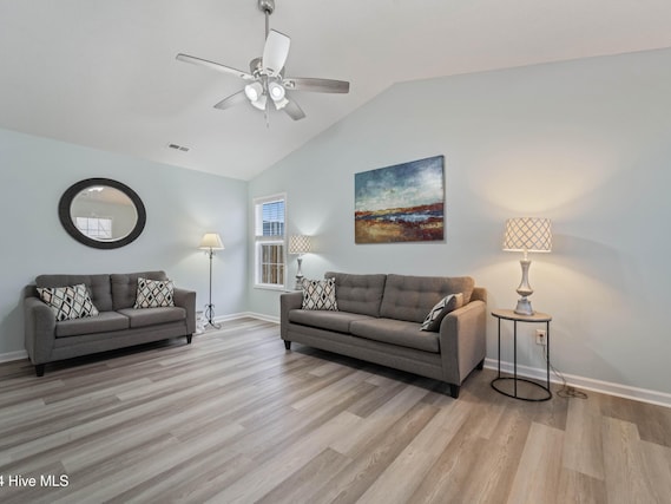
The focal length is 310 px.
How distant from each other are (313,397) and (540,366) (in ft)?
6.98

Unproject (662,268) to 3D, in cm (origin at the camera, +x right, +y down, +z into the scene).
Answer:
(255, 13, 237)

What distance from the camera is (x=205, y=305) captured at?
199 inches

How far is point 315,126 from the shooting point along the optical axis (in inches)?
172

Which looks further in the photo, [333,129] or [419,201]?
[333,129]

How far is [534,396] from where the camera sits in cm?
252

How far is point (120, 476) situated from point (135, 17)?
10.3ft

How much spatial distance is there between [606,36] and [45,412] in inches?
201

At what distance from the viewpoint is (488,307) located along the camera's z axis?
3130 millimetres

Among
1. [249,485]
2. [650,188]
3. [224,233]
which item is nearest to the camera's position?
[249,485]

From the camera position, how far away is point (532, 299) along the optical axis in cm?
291

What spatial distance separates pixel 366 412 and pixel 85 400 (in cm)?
221

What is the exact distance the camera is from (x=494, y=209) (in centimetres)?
309

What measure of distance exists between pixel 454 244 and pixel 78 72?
399 cm

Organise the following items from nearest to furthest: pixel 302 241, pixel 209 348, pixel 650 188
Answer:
pixel 650 188, pixel 209 348, pixel 302 241

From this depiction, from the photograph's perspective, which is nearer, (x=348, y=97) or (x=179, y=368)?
(x=179, y=368)

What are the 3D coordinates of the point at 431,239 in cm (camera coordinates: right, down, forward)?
(109, -15, 349)

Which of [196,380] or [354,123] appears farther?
[354,123]

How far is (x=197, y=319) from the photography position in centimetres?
479

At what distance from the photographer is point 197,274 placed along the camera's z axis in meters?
5.04

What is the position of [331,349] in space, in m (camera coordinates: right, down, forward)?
(-0.03, 1.06, 3.33)

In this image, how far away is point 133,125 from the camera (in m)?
3.66

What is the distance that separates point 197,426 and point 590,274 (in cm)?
334
